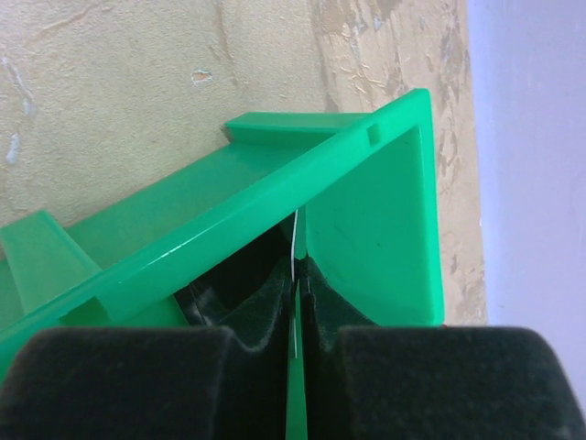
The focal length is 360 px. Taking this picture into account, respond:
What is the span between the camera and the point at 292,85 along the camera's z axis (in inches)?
7.23

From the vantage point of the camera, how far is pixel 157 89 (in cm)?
13.9

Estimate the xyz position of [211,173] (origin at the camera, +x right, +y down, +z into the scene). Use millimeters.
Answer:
(-34, -19, 137)

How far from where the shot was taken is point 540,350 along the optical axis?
34mm

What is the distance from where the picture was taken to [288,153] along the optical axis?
0.421ft

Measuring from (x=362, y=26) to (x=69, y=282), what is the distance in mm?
206

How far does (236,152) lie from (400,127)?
2.63 inches

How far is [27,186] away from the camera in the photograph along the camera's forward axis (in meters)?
0.117

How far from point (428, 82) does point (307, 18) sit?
0.431 ft

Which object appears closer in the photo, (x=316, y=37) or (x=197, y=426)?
(x=197, y=426)

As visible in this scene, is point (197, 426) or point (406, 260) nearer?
point (197, 426)

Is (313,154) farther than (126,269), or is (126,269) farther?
(313,154)

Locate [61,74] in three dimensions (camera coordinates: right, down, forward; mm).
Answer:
(-78, -49, 117)

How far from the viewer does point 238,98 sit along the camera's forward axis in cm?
16.4

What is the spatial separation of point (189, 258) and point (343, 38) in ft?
0.576

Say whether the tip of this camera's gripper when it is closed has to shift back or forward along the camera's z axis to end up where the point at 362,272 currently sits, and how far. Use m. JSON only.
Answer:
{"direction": "forward", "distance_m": 0.042}

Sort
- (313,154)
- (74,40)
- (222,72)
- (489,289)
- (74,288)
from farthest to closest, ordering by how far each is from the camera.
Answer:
(489,289) > (222,72) > (74,40) > (313,154) > (74,288)

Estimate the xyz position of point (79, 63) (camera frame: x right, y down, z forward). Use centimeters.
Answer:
(-7.4, -5.4, 12.0)

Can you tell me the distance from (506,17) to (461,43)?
50mm

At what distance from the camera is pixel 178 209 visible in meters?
0.117

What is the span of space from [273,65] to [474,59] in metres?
0.236

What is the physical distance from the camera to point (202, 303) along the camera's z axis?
0.162m

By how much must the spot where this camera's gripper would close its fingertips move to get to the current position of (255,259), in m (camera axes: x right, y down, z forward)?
(-0.020, 0.001, 0.024)

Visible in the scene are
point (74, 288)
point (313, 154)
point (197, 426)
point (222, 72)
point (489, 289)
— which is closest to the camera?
point (197, 426)

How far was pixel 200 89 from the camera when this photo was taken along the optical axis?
5.92 inches

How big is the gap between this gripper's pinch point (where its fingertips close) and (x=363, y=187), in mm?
44

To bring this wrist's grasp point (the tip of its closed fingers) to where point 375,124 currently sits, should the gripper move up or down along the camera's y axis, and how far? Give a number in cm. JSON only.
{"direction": "up", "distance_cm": 4.6}
